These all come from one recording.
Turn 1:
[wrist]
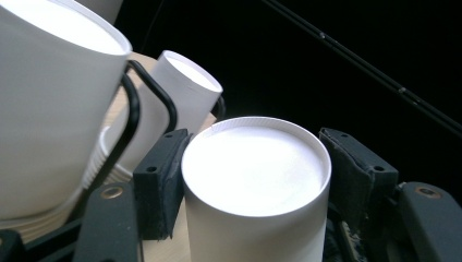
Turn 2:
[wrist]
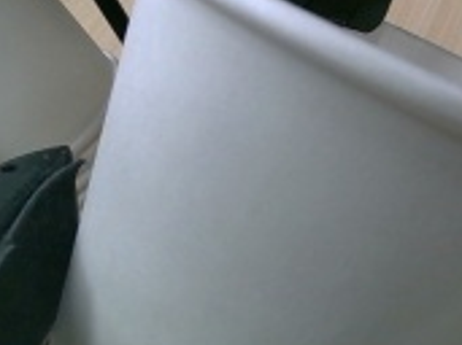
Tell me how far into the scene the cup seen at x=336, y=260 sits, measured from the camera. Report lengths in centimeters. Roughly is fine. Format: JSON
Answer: {"estimate_cm": 5}
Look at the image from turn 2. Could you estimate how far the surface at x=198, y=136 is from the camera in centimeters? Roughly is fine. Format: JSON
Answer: {"estimate_cm": 6}
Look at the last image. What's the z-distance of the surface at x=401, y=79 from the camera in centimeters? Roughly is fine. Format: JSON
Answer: {"estimate_cm": 5}
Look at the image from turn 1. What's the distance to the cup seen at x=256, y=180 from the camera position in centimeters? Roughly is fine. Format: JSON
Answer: {"estimate_cm": 8}
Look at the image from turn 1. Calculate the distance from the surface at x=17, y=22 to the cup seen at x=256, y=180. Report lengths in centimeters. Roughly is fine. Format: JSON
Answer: {"estimate_cm": 9}
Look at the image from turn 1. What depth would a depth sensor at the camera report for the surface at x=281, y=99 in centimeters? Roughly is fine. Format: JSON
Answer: {"estimate_cm": 113}
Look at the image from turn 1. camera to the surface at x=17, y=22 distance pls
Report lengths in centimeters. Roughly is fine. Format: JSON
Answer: {"estimate_cm": 7}
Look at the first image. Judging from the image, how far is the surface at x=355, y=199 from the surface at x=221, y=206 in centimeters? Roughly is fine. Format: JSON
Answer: {"estimate_cm": 4}
